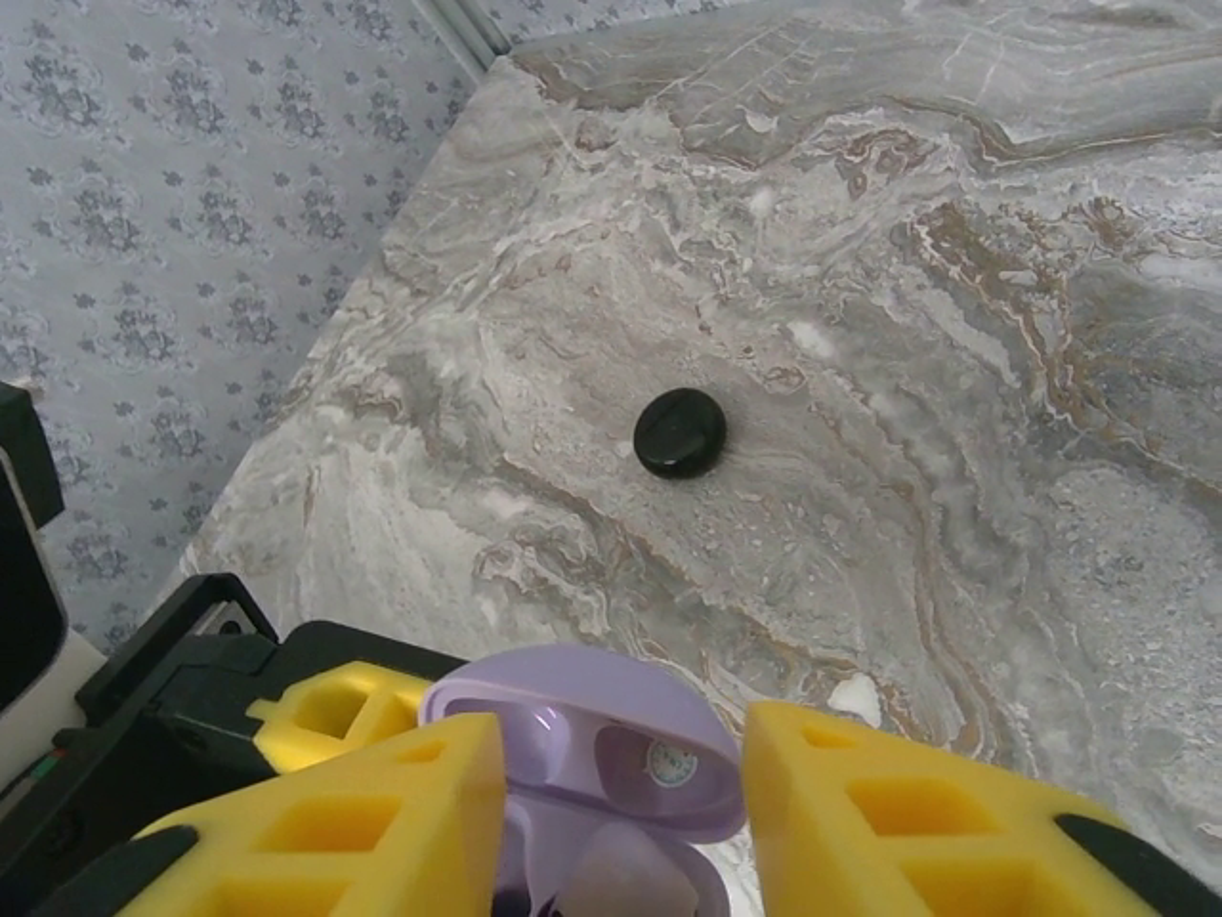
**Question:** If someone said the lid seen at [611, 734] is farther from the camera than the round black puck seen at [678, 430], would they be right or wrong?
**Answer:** Wrong

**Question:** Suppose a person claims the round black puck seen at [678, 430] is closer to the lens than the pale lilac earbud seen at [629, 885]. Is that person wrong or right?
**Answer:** Wrong

